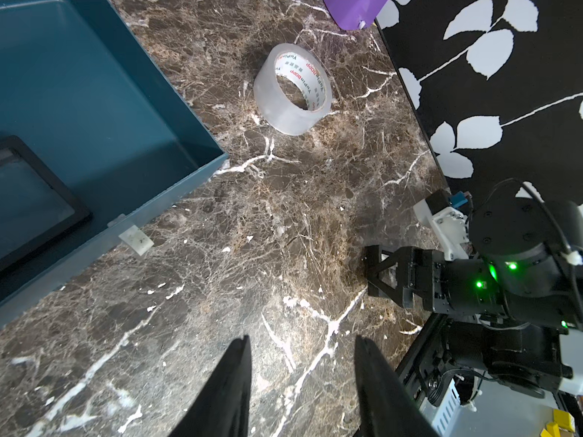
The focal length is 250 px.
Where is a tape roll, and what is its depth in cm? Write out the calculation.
Pixel: (293, 64)
Opposite edges: (261, 113), (320, 64)
Apparent size = sqrt((320 - 261)**2 + (113 - 64)**2) = 77 px
True size ~ 10.7 cm
Distance from the camera = focal length * true size / apparent size = 250 * 10.7 / 77 = 34.7 cm
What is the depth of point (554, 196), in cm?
50.7
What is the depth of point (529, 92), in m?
0.48
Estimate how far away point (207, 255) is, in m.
0.25
